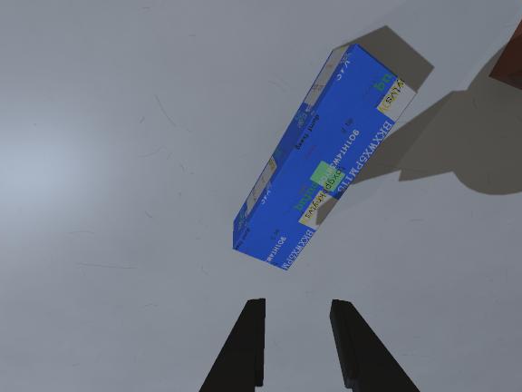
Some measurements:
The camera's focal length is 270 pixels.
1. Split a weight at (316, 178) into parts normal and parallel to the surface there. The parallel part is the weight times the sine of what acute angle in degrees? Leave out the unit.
0
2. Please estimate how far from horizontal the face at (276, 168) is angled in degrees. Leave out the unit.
89
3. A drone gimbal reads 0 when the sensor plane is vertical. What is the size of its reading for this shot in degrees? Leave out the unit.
66
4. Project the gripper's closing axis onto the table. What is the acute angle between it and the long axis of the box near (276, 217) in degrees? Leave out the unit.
60
